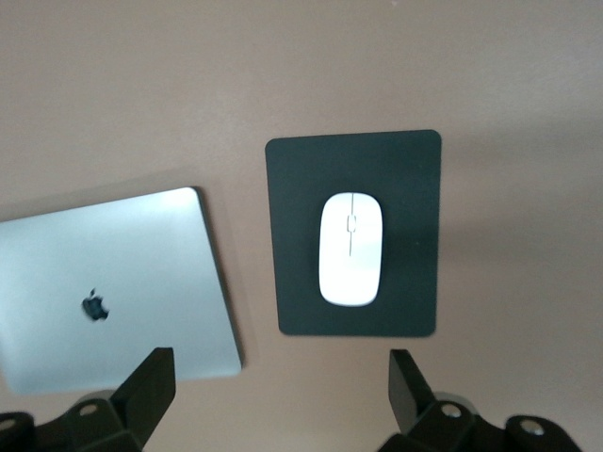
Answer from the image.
What is the mouse located at (x=350, y=245)'s position relative to the fingertips, in the tool frame?
A. 5.3 centimeters to the left, 3.2 centimeters down, 18.0 centimeters forward B. 5.3 centimeters to the right, 3.2 centimeters up, 18.0 centimeters forward C. 5.3 centimeters to the right, 3.2 centimeters down, 18.0 centimeters forward D. 5.3 centimeters to the left, 3.2 centimeters up, 18.0 centimeters forward
=> B.
To get my fingers lined up with the silver laptop located at (x=109, y=282), which way and how far do I move sideways?
A. 20.2 centimeters to the right B. 20.2 centimeters to the left
=> B.
how far ahead along the gripper direction is the silver laptop located at (x=109, y=282)
A. 10.0 centimeters B. 22.9 centimeters C. 6.6 centimeters D. 15.1 centimeters
=> B.
